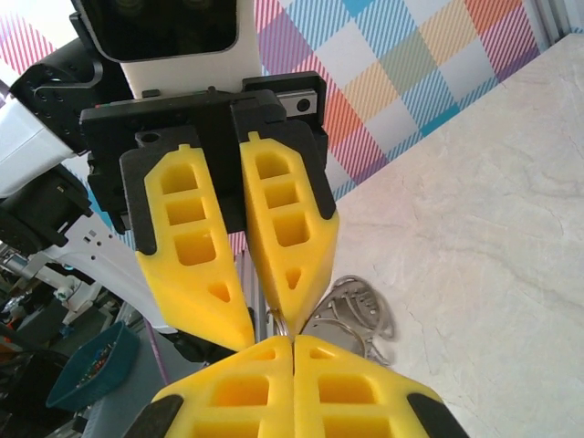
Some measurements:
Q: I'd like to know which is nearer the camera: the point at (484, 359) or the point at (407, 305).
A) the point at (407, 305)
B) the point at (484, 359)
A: B) the point at (484, 359)
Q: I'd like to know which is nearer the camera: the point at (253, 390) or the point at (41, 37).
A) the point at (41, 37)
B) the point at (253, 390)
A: B) the point at (253, 390)
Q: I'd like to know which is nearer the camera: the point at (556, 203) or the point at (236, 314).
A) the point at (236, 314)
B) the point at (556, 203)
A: A) the point at (236, 314)
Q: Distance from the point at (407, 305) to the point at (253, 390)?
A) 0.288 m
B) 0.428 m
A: B) 0.428 m
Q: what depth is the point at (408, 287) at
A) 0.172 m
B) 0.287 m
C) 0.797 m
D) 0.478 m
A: D) 0.478 m
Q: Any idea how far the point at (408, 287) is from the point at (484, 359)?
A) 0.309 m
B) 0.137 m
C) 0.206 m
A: B) 0.137 m
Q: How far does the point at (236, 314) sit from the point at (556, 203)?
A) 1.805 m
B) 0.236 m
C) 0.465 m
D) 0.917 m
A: C) 0.465 m
